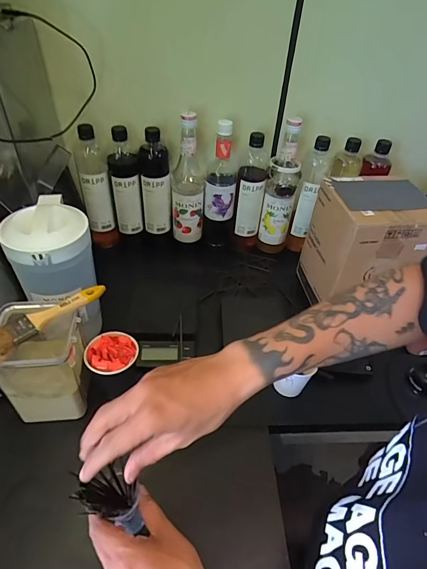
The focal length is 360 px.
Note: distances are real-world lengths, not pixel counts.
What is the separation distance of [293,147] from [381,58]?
210 mm

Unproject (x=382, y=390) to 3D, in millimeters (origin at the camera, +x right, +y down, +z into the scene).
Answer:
(314, 196, 665)

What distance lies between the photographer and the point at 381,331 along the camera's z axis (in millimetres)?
368

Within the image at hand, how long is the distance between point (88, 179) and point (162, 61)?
10.60 inches

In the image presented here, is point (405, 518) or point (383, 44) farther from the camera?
point (383, 44)

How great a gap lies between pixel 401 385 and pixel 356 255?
0.841ft

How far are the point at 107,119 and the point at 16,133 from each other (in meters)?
0.17

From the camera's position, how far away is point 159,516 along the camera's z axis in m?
0.41

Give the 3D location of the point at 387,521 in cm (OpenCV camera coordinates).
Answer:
(15.3, 20.8, 31.3)

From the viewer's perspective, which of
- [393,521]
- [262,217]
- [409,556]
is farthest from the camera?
[262,217]

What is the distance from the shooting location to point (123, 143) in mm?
730

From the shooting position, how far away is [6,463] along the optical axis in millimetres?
498

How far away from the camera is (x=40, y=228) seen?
509mm

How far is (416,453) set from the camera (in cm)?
33.7

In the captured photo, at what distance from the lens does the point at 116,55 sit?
639 mm

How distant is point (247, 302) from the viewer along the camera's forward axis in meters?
0.76

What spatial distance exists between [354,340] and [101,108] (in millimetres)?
621

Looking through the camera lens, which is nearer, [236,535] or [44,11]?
[236,535]

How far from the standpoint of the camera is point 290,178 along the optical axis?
30.25 inches

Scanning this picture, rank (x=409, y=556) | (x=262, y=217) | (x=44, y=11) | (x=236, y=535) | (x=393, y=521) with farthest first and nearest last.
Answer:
(x=262, y=217), (x=44, y=11), (x=236, y=535), (x=393, y=521), (x=409, y=556)

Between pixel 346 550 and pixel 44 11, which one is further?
pixel 44 11

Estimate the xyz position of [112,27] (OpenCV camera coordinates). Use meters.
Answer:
(-0.163, -0.415, 0.595)

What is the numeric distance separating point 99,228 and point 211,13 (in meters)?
0.49
